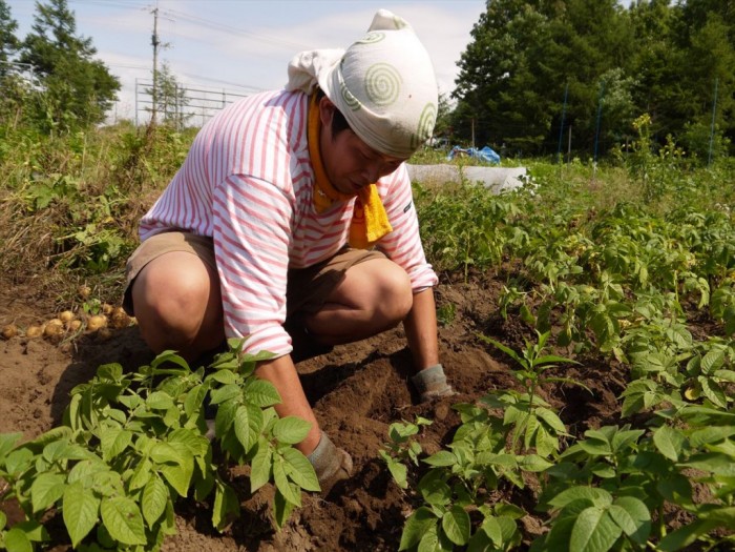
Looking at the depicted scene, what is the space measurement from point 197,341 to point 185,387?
64cm

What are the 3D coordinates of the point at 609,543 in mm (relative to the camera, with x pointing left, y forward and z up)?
(-383, 1030, -423)

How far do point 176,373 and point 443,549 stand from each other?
2.63ft

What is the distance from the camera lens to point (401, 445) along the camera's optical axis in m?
2.06

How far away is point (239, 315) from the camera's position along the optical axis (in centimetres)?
184

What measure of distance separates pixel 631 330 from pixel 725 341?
14.1 inches

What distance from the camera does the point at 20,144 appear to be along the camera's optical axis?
14.7ft

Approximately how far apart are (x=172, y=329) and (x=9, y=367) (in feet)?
3.19

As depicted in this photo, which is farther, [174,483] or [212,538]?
[212,538]

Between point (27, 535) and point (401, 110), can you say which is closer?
point (27, 535)

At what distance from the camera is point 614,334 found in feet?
7.75

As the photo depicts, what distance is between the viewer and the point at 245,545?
1712 millimetres

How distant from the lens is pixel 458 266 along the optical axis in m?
3.81

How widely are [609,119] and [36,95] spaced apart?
23758mm

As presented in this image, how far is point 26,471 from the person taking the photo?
52.3 inches

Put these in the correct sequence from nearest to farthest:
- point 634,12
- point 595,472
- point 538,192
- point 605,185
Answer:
point 595,472
point 538,192
point 605,185
point 634,12

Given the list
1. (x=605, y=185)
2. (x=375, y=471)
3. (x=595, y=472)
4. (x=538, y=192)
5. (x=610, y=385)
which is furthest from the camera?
(x=605, y=185)

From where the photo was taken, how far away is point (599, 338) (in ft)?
7.77

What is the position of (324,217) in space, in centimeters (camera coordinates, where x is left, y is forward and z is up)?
(15, 223, 20)

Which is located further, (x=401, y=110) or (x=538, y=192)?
(x=538, y=192)

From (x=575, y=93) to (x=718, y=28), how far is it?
6609mm

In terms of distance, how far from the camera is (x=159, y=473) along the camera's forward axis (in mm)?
1475

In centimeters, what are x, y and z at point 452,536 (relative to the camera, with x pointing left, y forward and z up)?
(-18, 142, -57)
